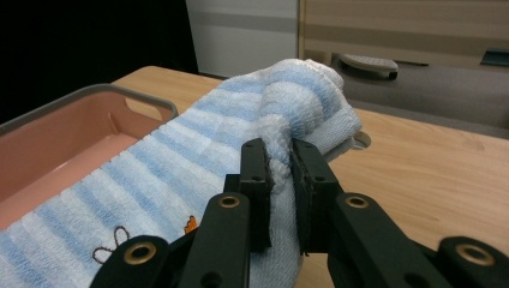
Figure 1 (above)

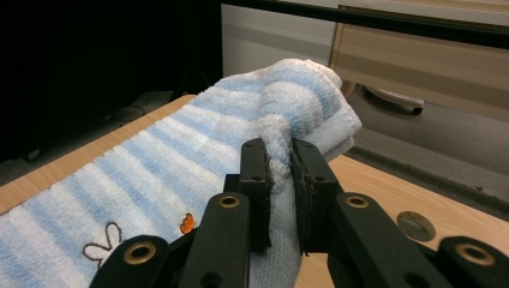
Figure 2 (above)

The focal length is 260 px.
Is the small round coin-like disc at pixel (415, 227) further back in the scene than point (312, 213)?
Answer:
Yes.
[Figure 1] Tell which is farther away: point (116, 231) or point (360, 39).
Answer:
Looks like point (360, 39).
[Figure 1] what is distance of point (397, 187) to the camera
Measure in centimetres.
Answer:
Approximately 30.5 cm.
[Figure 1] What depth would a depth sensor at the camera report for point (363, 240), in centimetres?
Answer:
5.4 cm from the camera.
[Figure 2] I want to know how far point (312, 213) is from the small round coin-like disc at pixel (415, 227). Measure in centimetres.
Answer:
My estimate is 36.6 cm.
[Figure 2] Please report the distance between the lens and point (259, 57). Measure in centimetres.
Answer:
About 153.8 cm from the camera.
